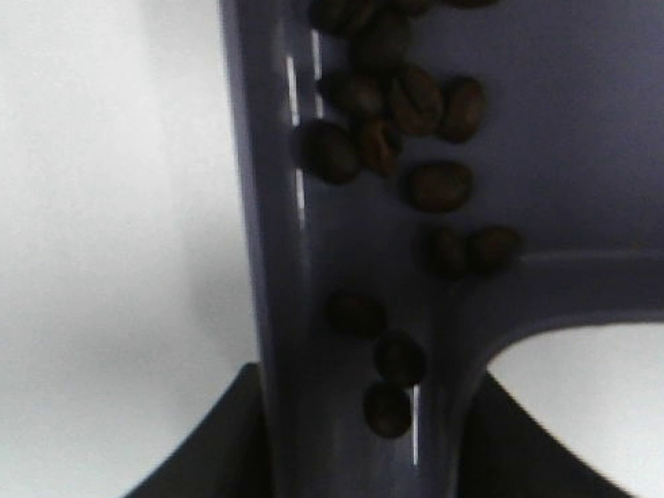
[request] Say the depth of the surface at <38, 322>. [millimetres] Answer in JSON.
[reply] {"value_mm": 144}
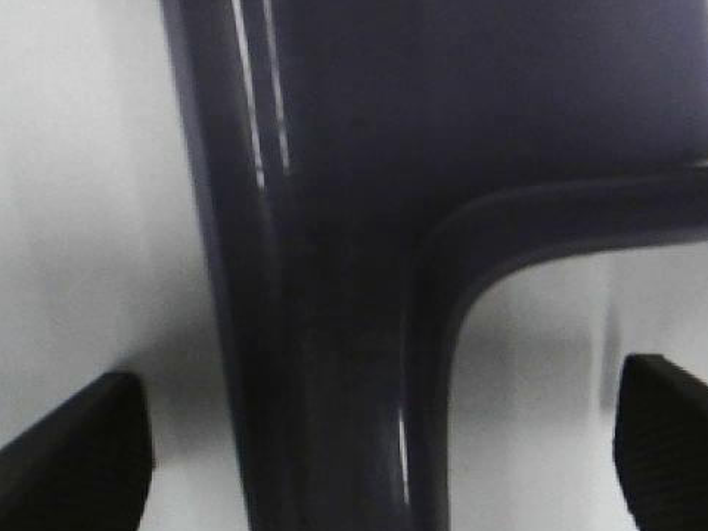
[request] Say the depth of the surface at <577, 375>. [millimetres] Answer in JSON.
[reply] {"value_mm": 141}
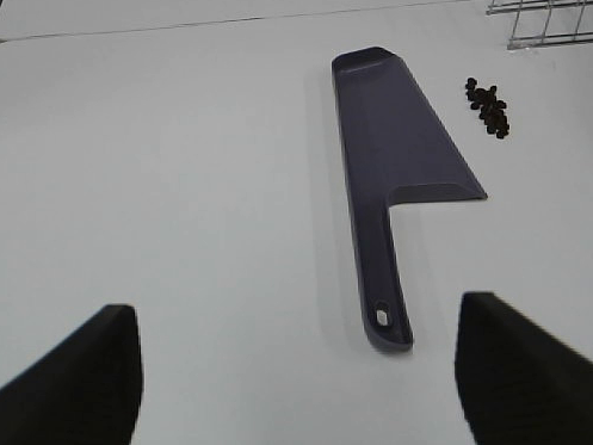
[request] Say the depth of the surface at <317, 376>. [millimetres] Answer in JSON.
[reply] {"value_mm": 406}
